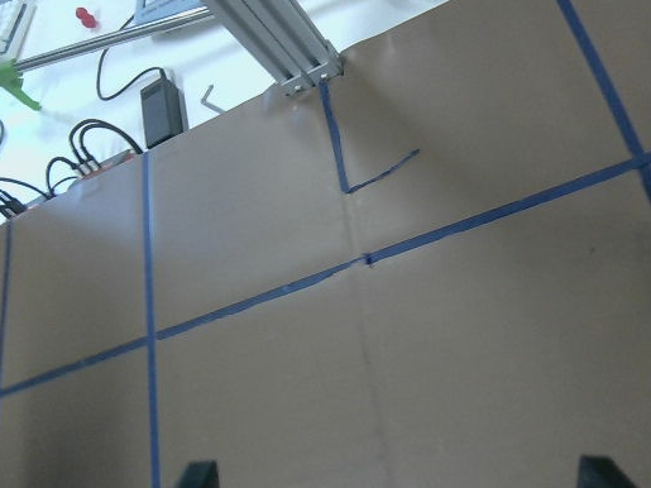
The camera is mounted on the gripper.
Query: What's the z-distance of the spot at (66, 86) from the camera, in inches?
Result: Around 39.2 in.
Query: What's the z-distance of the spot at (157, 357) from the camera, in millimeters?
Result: The spot at (157, 357) sits about 605 mm away.
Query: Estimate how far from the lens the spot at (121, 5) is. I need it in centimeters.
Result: The spot at (121, 5) sits about 98.7 cm away.
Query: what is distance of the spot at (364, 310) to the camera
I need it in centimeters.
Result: It's about 51.0 cm away.
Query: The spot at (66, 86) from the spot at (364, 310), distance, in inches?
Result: Just about 29.1 in.
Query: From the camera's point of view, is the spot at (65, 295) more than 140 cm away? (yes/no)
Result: no
